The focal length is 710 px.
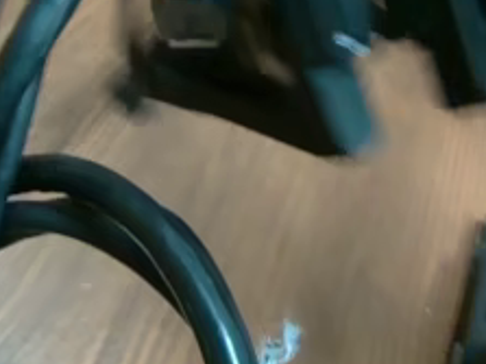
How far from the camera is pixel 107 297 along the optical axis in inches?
16.12

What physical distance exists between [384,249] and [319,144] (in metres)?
0.360

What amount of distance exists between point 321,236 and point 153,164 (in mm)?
125

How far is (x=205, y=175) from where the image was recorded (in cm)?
48.0

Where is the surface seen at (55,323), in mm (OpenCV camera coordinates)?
(-101, 76, 390)

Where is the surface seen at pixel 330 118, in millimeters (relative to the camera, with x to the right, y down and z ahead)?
(19, -14, 156)

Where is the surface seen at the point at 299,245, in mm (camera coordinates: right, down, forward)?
(39, 42, 479)

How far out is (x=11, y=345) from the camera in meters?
0.375

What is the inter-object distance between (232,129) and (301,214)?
0.079 m

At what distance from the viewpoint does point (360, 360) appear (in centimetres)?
45.2

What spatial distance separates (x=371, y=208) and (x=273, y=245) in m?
0.093

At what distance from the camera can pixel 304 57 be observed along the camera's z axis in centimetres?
15.5

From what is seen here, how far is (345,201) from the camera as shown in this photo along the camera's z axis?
0.516 m

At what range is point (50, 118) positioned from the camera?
0.456m

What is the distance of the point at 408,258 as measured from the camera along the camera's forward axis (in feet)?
1.676

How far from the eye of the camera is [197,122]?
0.500 m

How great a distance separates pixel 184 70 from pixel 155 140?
0.933 feet
